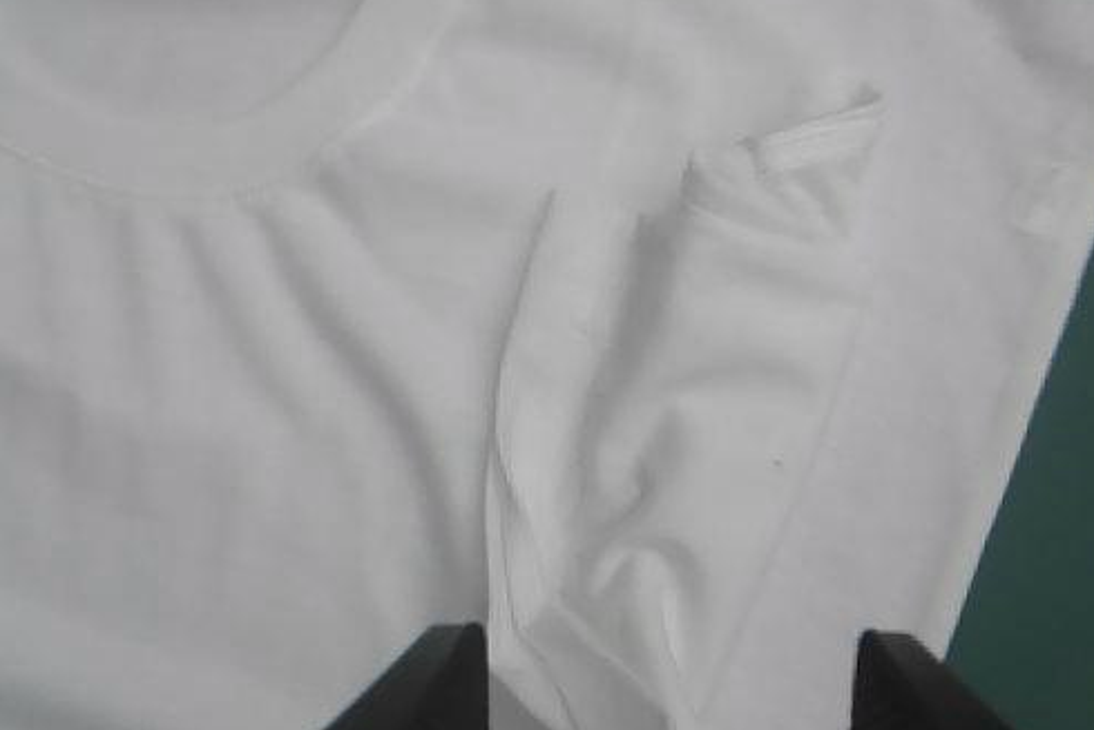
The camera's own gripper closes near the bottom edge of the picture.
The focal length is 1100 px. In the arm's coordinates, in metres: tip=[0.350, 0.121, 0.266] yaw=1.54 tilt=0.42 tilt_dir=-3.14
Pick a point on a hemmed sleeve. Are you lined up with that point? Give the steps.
Hemmed sleeve: pixel (675, 351)
Where the gripper would land: (667, 572)
Offset right in the picture ≈ 0.001 m
Offset up in the picture ≈ 0.060 m
Picture right, in the arm's axes = (cos(yaw), sin(yaw)) = (cos(1.54), sin(1.54)) = (0.031, 1.000)
Picture up, in the arm's axes = (-sin(yaw), cos(yaw)) = (-1.000, 0.031)
Move = offset right × picture right + offset up × picture up = 0.001 × (0.031, 1.000) + 0.060 × (-1.000, 0.031) = (-0.060, 0.003) m
Target = tip + move = (0.350, 0.121) + (-0.060, 0.003) = (0.290, 0.124) m
Distance to move = √((-0.060)² + 0.003²) = 0.060 m
Lined up (within 0.02 m)? 0.060 ≥ 0.02, so no
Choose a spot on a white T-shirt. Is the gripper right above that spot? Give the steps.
White T-shirt: pixel (414, 280)
Where the gripper would land: (667, 572)
Offset right in the picture ≈ -0.067 m
Offset up in the picture ≈ 0.075 m
Picture right, in the arm's axes = (cos(yaw), sin(yaw)) = (cos(1.54), sin(1.54)) = (0.031, 1.000)
Picture up, in the arm's axes = (-sin(yaw), cos(yaw)) = (-1.000, 0.031)
Move = offset right × picture right + offset up × picture up = -0.067 × (0.031, 1.000) + 0.075 × (-1.000, 0.031) = (-0.077, -0.065) m
Target = tip + move = (0.350, 0.121) + (-0.077, -0.065) = (0.273, 0.056) m
Distance to move = √((-0.077)² + (-0.065)²) = 0.101 m
Lined up (within 0.02 m)? 0.101 ≥ 0.02, so no
